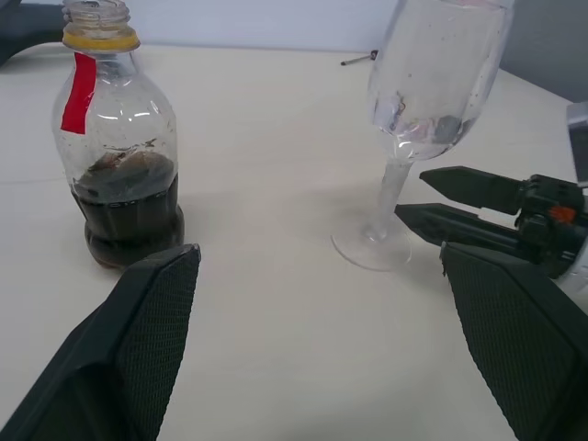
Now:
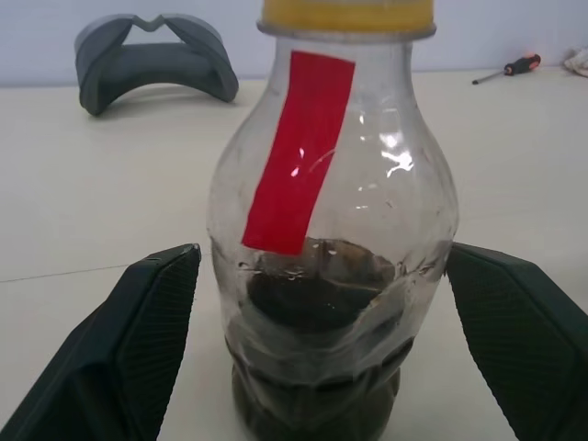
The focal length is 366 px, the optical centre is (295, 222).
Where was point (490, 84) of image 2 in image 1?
[355, 65]
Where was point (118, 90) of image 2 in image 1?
[17, 46]
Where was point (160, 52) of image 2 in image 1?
[57, 15]
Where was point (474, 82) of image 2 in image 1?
[342, 63]
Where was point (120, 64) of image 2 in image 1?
[18, 23]
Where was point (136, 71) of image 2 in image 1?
[34, 30]
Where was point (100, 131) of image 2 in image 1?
[1, 82]
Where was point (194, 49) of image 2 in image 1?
hidden
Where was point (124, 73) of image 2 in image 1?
[22, 30]
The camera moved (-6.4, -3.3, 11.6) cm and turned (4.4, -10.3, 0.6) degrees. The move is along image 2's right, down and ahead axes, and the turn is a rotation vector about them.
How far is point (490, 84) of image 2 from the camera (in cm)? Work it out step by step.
In image 1: (355, 65)
Lens distortion: small
With the camera's turn undone = (355, 65) rotated by (-4.4, 10.3, -0.6) degrees = (421, 90)
Disparity in x = 421 - 490 = -69 px
Pixels from centre = 421 - 295 = 126 px
Depth = (focal length * move right - pixels from centre * move ahead) / disparity = (366 * (-6.4) - 126 * 11.6) / (-69) = (-2342.4 - 1461.6) / (-69) = -3804 / (-69) = 55.1 cm
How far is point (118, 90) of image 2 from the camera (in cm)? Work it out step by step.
In image 1: (17, 46)
Lens distortion: too large to triangulate
Estimated depth ~ 37.4 cm
